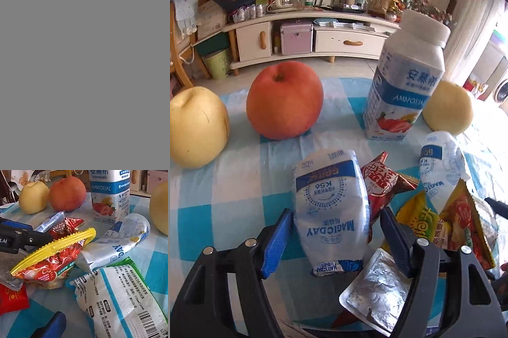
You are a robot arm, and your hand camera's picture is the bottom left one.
- Is distance camera to the small red packet at (9, 296) smaller than 10 in? (yes/no)
- yes
- How far away from the viewer does the red-and-yellow bag at (50, 264) sit, in inches? Tell me briefly.
- I'd say 4.4 in.
- which is nearer, the point at (92, 277) or the point at (150, 258)
Tell me briefly.
- Closer: the point at (92, 277)
- Depth estimate for the point at (64, 325), please. (Unit: inches) Tell me briefly.
- Roughly 4.0 in from the viewpoint.
- Find how much deeper the point at (36, 238) is than the point at (46, 316) in this image. (Unit: inches) Tell me briefly.
- The point at (36, 238) is farther by 1.3 in.
- Distance of the point at (53, 227) relative to the small red packet at (9, 296), in inches? Tell me briefly.
- That's roughly 4.1 in.
